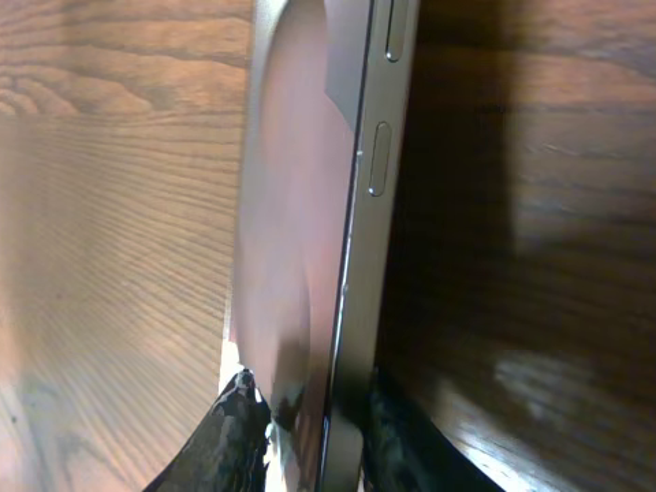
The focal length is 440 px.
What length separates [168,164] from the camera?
0.584ft

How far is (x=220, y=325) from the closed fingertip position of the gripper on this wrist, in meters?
0.070

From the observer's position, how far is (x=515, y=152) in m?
0.091

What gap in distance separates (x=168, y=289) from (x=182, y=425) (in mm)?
56

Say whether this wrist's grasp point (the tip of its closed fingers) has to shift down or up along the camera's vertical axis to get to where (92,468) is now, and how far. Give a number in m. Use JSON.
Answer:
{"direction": "down", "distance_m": 0.092}

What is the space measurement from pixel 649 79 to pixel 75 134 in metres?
0.262

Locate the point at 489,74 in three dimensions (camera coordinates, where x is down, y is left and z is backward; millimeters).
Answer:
(-36, -33, -94)

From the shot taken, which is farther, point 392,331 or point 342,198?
point 392,331

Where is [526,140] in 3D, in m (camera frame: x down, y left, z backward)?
(-0.021, -0.039, -0.090)

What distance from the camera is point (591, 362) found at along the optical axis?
0.084m

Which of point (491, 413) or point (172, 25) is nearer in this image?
point (491, 413)

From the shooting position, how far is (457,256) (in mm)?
99

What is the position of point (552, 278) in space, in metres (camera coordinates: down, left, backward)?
(0.006, -0.043, -0.087)

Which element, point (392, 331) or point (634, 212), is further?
point (392, 331)

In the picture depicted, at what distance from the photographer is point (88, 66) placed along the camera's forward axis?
23.1 centimetres

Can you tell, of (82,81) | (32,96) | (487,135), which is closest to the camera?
(487,135)

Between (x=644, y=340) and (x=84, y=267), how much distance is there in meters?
0.250

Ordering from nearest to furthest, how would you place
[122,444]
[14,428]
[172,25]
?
[172,25] → [122,444] → [14,428]

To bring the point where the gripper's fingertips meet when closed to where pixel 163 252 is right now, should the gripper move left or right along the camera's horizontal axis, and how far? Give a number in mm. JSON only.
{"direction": "left", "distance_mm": 62}

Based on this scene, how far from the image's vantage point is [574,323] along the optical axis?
85 millimetres

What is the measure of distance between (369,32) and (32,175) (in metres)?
0.317

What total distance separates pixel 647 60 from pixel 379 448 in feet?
0.252

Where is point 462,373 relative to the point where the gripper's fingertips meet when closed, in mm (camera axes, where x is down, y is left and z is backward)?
(-6, -37, -5)

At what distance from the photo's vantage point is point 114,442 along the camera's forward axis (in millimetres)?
219

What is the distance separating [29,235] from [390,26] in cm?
33.0

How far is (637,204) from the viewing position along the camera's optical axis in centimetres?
7.8

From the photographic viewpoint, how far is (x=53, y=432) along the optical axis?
283mm
